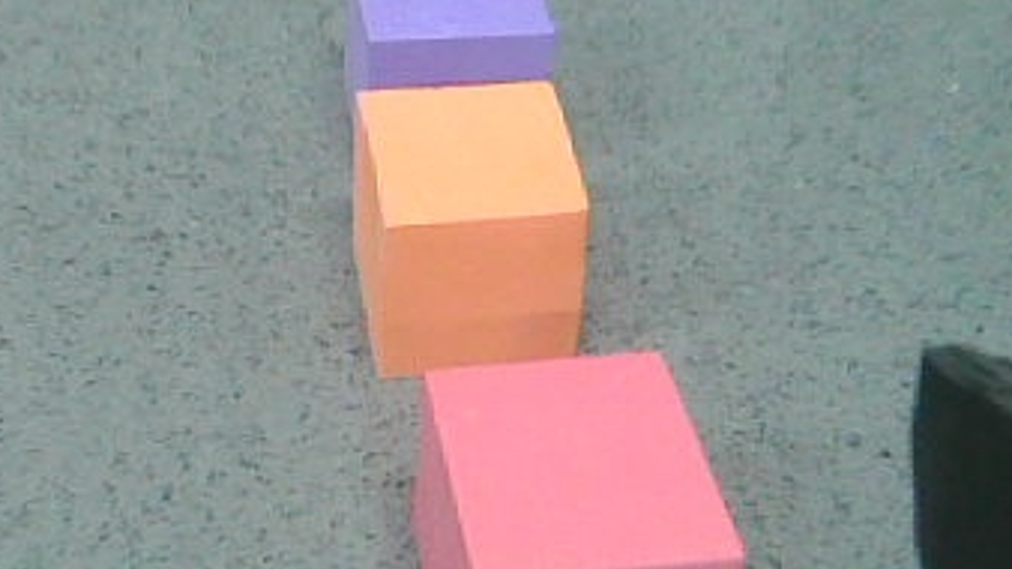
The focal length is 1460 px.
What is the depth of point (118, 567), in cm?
37.8
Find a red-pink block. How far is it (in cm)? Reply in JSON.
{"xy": [582, 555], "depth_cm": 31.4}
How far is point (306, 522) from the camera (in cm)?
39.1
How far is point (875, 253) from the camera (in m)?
0.48
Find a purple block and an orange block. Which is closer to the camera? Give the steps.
Purple block: pixel (450, 10), depth ≈ 47.5 cm
Orange block: pixel (468, 187), depth ≈ 40.5 cm
Compare the depths: 40.5 < 47.5
Closer to the camera: orange block
